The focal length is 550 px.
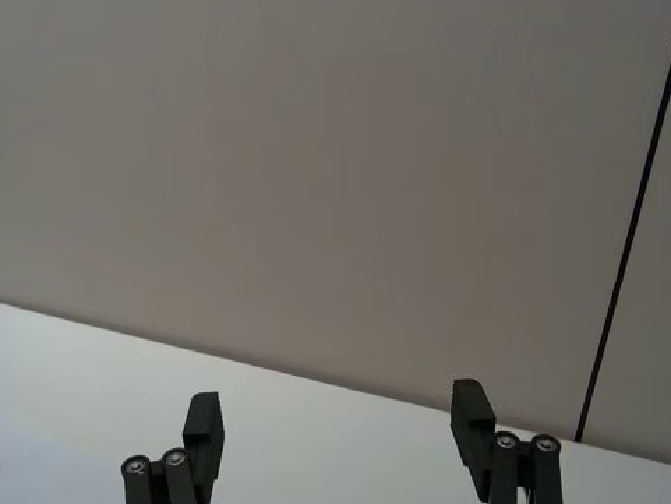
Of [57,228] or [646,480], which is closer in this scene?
[646,480]

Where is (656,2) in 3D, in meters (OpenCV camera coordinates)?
(0.198, -0.155, 0.341)

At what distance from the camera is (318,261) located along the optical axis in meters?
0.47

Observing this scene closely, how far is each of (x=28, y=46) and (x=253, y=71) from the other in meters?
0.22

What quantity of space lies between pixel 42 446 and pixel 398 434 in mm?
263

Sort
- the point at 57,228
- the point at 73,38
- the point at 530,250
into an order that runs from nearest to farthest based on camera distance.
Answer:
1. the point at 530,250
2. the point at 73,38
3. the point at 57,228

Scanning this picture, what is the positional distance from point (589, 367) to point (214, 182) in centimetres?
34.5

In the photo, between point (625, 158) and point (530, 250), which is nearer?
point (625, 158)

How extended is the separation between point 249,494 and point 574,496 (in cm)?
22.4

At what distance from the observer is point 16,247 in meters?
0.56

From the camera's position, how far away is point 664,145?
1.232ft

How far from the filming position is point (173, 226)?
0.50m

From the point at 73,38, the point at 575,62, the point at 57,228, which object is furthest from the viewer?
the point at 57,228

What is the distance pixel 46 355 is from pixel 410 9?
0.43 meters

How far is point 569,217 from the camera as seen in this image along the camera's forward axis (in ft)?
1.34

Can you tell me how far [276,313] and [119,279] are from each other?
0.17 meters

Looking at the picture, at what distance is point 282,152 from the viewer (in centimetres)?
45.0

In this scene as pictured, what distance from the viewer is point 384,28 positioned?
0.40 meters

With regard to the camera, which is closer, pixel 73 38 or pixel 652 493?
pixel 652 493

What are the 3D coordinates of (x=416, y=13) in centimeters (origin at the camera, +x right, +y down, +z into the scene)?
(5.7, -16.8, 38.8)

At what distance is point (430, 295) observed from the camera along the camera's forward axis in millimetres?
450

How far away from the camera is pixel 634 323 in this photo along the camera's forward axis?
0.42 m

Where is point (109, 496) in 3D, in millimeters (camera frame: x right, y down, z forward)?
(-148, 160, 352)
